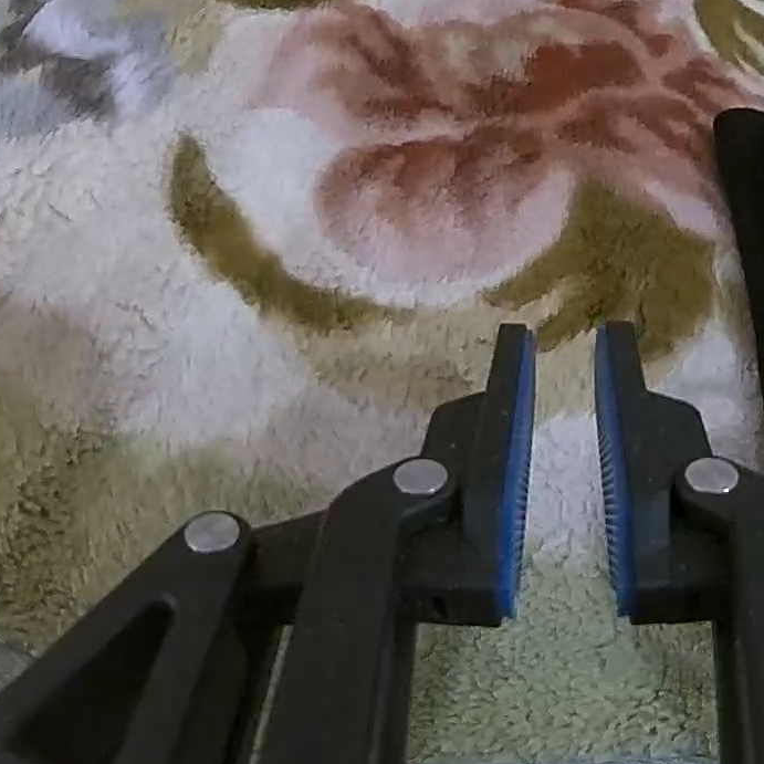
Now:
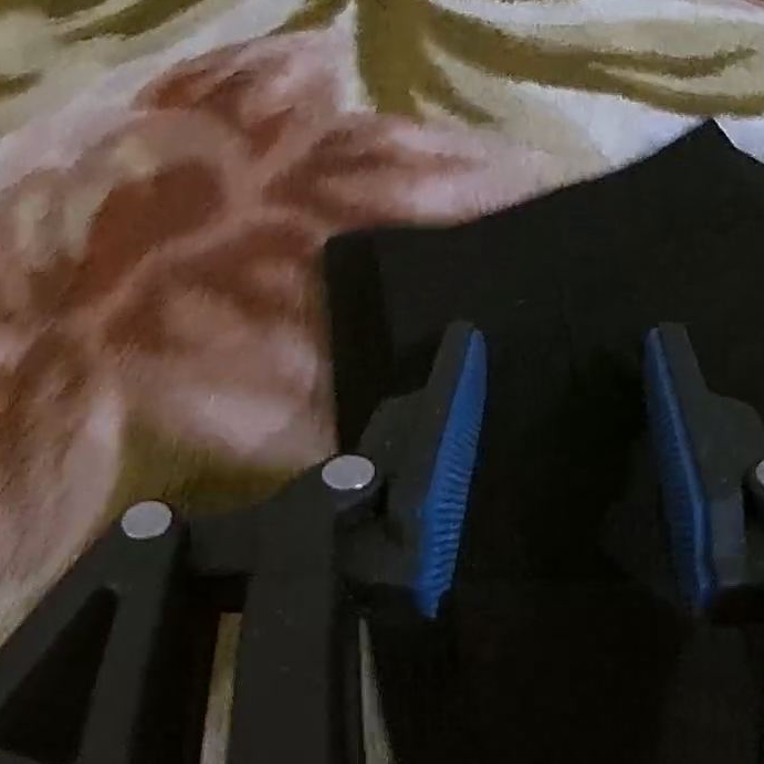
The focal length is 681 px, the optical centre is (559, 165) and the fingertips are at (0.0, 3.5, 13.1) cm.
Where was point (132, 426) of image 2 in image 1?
[583, 190]
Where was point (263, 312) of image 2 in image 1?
[676, 146]
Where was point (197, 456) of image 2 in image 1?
[642, 215]
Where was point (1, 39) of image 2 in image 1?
out of view
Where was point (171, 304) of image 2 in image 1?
[618, 121]
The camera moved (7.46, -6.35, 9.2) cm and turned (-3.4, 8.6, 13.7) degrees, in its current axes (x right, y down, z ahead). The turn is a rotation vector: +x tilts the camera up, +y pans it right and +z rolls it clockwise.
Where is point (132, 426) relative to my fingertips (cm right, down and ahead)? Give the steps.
In image 1: (583, 190)
Lens distortion: too large to triangulate
Estimated depth ≈ 12.6 cm
Right of the camera ≈ -9.8 cm
Down from the camera ≈ 6.0 cm
From the fingertips = (right, down, depth) − fingertips = (-9.8, 6.0, 12.6) − (0.0, 3.5, 13.1) = (-9.8, 2.5, -0.5) cm
Between the fingers? no
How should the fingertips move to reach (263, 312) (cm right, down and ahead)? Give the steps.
In image 1: (676, 146)
Lens distortion: too large to triangulate
Estimated depth ≈ 15.4 cm
Right of the camera ≈ -7.3 cm
Down from the camera ≈ 3.6 cm
From the fingertips = (right, down, depth) − fingertips = (-7.3, 3.6, 15.4) − (0.0, 3.5, 13.1) = (-7.3, 0.1, 2.3) cm
Between the fingers? no
